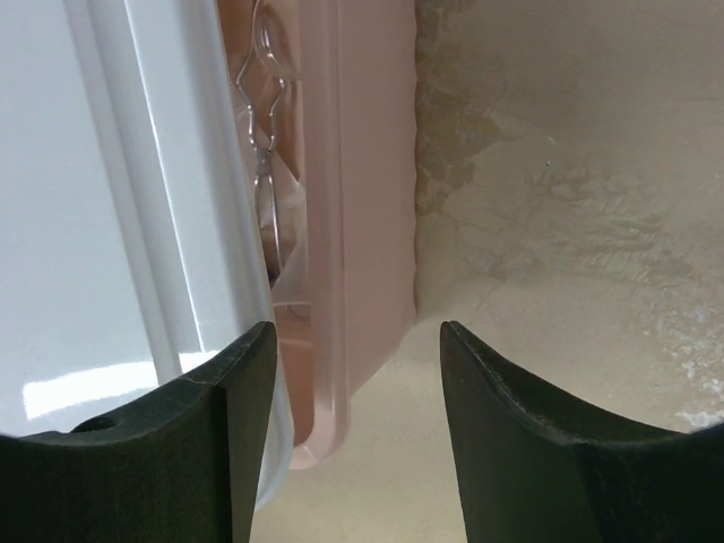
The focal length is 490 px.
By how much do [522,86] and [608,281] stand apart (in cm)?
12.1

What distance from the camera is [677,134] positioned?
0.816 ft

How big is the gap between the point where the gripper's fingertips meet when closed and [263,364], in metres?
0.03

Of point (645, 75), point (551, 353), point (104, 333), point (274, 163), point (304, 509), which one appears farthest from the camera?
point (304, 509)

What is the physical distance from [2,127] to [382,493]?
0.34 metres

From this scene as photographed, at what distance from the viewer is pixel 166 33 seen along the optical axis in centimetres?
12.6

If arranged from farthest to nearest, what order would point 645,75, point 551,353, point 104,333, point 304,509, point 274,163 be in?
1. point 304,509
2. point 274,163
3. point 551,353
4. point 645,75
5. point 104,333

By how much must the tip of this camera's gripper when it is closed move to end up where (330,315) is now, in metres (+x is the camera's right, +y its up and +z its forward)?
(-0.011, 0.000, 0.050)

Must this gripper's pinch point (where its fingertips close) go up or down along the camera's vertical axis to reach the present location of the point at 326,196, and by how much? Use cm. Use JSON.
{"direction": "up", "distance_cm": 4.7}

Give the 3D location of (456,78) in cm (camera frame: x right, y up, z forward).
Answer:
(5.7, 11.7, 29.8)

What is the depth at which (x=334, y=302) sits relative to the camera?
0.654 ft

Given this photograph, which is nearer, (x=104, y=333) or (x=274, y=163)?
(x=104, y=333)

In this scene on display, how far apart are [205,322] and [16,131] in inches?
3.31

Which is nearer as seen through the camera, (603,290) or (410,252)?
(603,290)

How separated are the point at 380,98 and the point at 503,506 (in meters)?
0.20

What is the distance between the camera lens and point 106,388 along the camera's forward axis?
0.546ft

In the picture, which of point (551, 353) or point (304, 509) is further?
point (304, 509)

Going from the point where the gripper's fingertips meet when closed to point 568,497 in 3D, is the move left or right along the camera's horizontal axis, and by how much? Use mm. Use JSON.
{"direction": "right", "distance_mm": 26}

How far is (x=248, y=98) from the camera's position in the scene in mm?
360

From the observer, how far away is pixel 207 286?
0.14 meters

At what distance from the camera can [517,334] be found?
1.009ft

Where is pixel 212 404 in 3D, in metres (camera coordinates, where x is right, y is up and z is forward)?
(-0.027, -0.024, 0.087)

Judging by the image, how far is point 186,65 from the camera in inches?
5.04

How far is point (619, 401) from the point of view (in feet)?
0.94

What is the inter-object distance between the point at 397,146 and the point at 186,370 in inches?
6.87

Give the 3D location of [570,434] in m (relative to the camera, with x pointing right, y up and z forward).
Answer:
(0.028, -0.022, 0.065)
